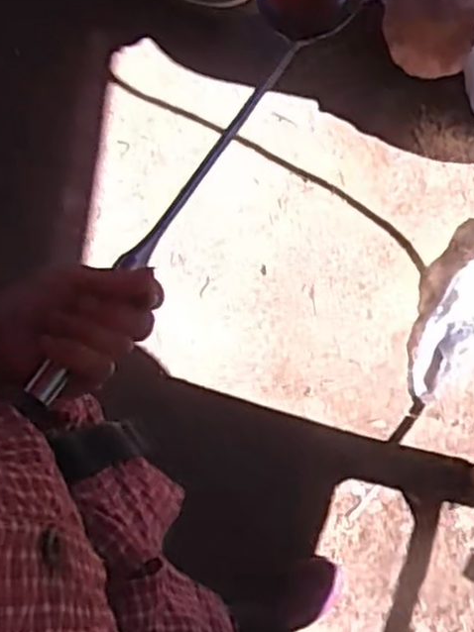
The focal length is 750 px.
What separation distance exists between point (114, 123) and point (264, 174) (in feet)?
1.074

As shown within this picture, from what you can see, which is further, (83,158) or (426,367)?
(83,158)

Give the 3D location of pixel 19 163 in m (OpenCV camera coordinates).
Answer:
(-0.449, -0.316, 1.587)

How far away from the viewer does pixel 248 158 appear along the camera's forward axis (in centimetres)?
152.1

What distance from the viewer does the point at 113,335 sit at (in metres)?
0.478

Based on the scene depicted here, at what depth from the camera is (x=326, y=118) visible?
1.536 m

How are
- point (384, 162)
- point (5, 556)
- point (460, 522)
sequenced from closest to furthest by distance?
point (5, 556) → point (460, 522) → point (384, 162)

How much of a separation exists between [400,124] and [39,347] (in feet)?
3.982

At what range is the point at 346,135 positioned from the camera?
152.1cm

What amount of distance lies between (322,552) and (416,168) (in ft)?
2.501

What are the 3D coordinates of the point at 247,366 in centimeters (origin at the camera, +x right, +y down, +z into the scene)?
(2.1, 9.5, 144.4)

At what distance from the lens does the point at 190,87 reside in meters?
1.617

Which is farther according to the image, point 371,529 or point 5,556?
point 371,529

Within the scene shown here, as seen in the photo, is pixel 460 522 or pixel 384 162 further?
pixel 384 162

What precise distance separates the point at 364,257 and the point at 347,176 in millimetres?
172

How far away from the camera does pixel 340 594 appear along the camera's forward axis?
1337mm

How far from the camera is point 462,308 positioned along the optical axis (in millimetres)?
1409

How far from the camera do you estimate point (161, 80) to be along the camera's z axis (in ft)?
5.325

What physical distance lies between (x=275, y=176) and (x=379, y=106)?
0.875ft

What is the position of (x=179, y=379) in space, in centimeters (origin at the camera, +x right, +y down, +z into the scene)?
(-10.7, 12.1, 144.7)

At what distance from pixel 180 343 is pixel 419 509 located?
54.1 centimetres

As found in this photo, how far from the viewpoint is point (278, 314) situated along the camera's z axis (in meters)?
1.461

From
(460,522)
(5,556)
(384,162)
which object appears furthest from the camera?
(384,162)
